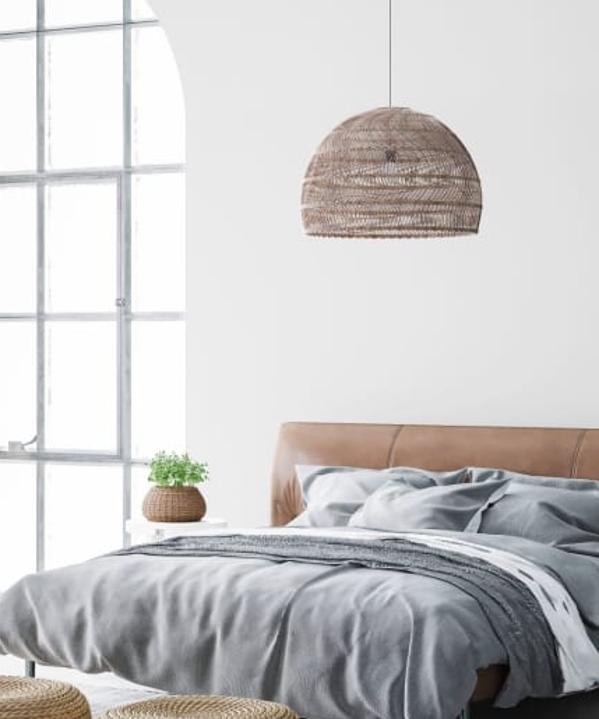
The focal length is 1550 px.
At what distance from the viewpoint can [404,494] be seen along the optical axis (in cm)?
588

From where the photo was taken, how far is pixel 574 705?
17.4 ft

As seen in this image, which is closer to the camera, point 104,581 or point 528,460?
point 104,581

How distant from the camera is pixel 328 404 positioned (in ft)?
22.9

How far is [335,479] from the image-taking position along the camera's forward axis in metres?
6.37

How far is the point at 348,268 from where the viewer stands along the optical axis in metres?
6.95

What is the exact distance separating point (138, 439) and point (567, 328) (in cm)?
229

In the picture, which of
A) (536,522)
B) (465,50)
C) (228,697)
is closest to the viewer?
(228,697)

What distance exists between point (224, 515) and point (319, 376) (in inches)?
31.7

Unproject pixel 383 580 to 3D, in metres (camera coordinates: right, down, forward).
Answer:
(0.25, 0.67, 4.73)

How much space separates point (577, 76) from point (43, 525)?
3.47m

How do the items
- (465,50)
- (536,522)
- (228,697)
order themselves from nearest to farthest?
1. (228,697)
2. (536,522)
3. (465,50)

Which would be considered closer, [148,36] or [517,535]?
[517,535]

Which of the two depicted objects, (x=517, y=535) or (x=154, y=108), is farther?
(x=154, y=108)

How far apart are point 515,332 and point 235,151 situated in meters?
1.60

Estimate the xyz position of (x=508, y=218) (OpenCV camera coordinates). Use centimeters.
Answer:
(89, -60, 663)

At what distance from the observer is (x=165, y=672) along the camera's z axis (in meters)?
4.85

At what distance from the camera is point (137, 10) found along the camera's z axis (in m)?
7.60

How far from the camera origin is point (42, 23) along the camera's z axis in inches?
309

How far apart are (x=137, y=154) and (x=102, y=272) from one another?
0.62 meters

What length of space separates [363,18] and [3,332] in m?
2.53

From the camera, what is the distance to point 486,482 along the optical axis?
588 cm

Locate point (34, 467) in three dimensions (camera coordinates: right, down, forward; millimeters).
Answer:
(-1350, 547, 7895)
